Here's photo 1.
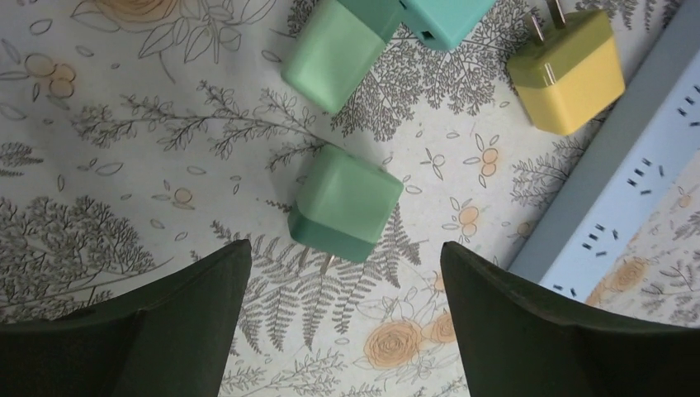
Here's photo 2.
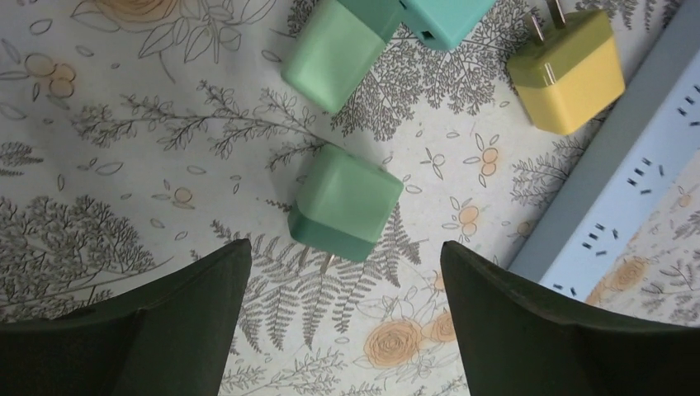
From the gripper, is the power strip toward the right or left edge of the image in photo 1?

right

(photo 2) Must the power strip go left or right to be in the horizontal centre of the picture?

left

